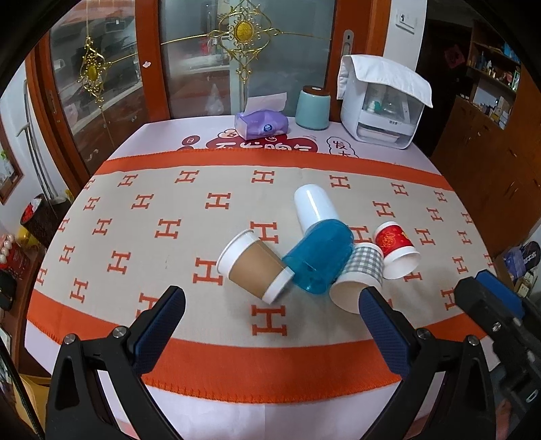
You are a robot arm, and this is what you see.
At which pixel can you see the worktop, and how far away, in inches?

(101,237), 12.7 inches

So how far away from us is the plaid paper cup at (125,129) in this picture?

not in view

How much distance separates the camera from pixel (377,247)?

about 10.9 inches

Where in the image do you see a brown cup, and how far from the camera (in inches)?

(256,270), 9.7 inches

